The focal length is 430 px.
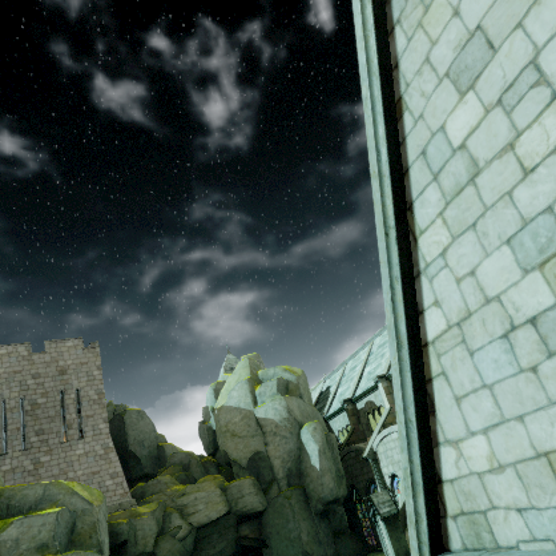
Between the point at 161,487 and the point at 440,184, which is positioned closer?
the point at 440,184

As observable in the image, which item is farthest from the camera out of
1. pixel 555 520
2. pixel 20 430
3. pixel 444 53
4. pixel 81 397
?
pixel 81 397

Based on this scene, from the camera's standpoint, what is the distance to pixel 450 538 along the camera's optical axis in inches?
156

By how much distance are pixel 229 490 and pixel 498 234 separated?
95.7ft

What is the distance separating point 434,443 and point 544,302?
195 centimetres

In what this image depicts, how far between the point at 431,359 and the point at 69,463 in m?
29.7

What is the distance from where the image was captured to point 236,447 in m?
30.8

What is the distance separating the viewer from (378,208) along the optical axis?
15.0 feet

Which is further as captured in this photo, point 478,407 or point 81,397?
point 81,397

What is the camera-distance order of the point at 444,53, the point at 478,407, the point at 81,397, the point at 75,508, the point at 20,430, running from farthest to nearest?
the point at 81,397 → the point at 20,430 → the point at 75,508 → the point at 444,53 → the point at 478,407

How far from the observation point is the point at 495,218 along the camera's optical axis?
3.47m

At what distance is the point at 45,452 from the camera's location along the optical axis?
1088 inches

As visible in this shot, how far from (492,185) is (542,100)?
2.22 feet

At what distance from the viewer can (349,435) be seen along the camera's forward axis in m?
34.6

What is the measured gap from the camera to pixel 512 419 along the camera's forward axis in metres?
3.30

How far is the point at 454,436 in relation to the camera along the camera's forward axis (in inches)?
153

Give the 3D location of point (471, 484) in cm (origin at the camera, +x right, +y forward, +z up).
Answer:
(185, 370, -198)

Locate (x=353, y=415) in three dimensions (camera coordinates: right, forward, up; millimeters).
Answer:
(6721, 35820, -12229)

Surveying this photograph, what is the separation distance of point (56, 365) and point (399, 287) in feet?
105

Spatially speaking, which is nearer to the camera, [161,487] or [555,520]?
[555,520]

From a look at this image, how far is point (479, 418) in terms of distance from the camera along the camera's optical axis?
3.62 metres

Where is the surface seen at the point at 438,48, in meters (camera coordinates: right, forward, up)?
(1.51, 4.04, 2.09)

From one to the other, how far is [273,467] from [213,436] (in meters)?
13.4
